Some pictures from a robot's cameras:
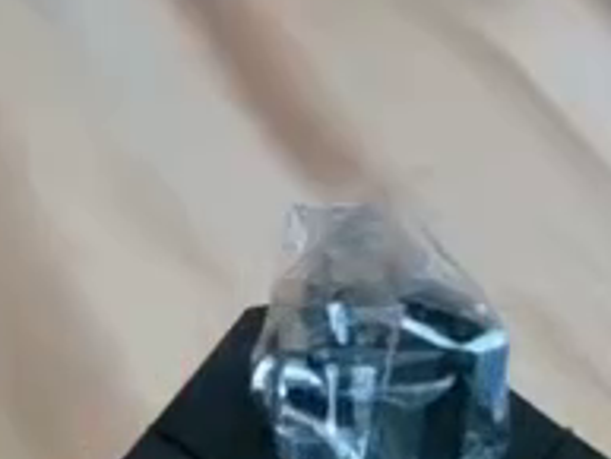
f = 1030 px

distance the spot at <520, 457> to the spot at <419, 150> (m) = 0.34
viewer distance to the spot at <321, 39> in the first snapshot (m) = 0.44
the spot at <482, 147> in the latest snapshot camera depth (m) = 0.42
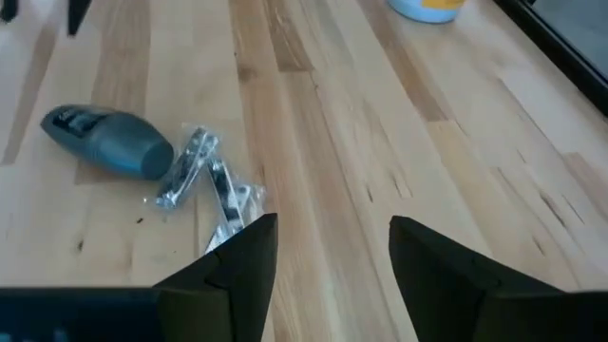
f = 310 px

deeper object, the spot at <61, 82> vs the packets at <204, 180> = spot at <61, 82>
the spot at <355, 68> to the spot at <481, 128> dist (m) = 0.15
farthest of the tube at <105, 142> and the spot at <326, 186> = spot at <326, 186>
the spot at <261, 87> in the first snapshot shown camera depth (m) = 0.41
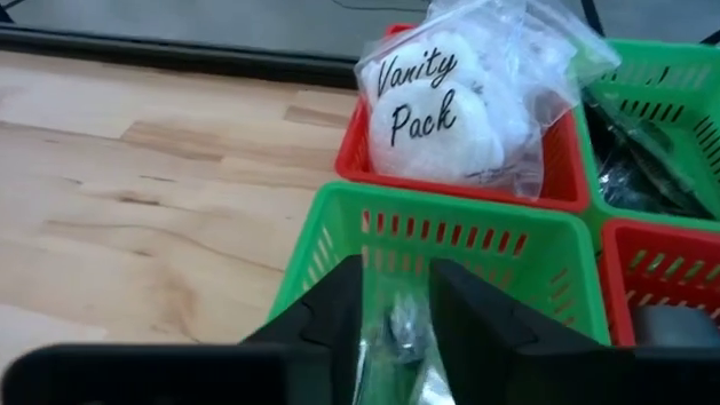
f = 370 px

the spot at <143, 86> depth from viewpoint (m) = 0.33
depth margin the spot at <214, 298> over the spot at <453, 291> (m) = 0.12
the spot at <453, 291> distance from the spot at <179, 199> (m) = 0.21
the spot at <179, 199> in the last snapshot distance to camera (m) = 0.24
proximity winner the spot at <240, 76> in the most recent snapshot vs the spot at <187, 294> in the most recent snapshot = spot at <187, 294> in the most recent snapshot
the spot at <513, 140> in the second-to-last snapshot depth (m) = 0.31
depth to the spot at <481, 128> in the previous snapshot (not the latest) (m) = 0.32
